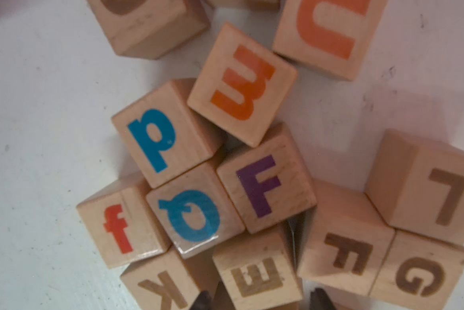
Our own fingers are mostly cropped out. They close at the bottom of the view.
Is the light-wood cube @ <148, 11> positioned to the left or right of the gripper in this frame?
left
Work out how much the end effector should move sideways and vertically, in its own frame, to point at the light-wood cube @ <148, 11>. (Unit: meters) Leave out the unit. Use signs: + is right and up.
-0.040, 0.087
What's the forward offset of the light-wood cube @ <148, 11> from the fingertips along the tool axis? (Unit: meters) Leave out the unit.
0.036
